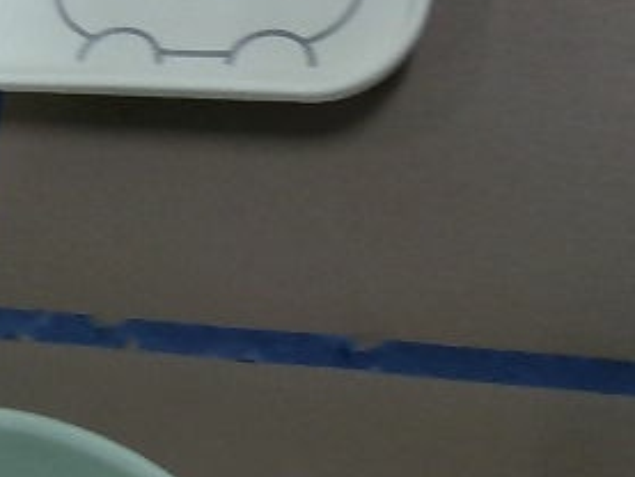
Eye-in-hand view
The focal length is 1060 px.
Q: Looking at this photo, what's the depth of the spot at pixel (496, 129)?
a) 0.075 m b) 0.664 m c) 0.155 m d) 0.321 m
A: d
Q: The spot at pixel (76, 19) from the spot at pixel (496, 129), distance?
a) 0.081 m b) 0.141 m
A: b
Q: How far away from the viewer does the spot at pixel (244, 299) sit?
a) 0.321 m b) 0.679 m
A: a
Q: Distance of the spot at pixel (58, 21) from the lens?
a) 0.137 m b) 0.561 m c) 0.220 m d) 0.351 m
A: d
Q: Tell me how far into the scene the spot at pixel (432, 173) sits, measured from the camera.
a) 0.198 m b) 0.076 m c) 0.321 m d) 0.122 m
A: c
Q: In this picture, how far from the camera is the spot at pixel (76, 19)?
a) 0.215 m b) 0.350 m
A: b
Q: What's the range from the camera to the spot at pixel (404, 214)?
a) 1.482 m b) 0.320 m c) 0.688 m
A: b
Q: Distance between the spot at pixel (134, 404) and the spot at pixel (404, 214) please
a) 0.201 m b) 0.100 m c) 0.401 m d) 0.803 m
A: b
